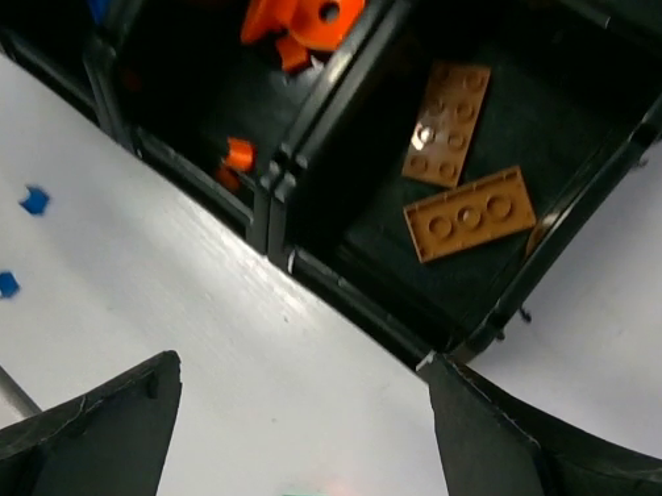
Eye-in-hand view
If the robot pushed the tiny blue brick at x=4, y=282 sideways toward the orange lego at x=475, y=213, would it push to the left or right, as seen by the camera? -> right
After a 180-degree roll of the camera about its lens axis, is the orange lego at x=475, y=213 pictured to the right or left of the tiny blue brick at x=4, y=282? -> left
